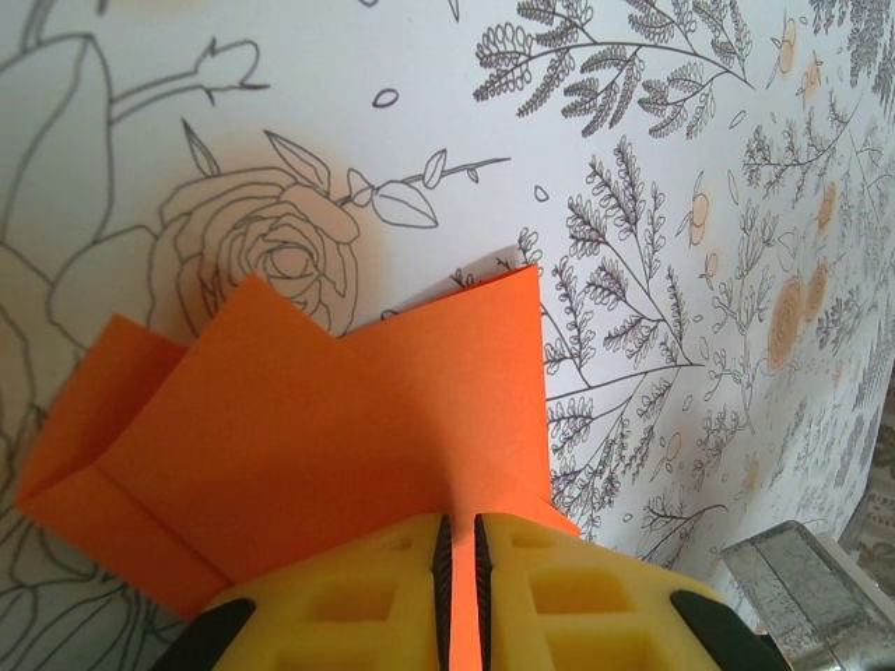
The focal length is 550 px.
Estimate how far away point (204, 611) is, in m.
0.063
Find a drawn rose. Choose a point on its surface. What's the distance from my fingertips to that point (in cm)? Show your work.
Where the fingertips would meet: at (462, 535), depth ≈ 9.4 cm
Drawn rose: at (788, 311), depth ≈ 22.0 cm
Forward = object depth − fingertip depth = 22.0 − 9.4 = 12.6 cm
Right of the fingertips ≈ 13.5 cm
Down from the fingertips ≈ -4.5 cm
Total distance = √(forward² + right² + down²) = √(12.6² + 13.5² + (-4.5)²) = 19.0 cm
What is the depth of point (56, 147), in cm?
4.9
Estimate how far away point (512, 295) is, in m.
0.095
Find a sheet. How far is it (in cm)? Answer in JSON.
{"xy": [681, 154], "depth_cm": 13.1}
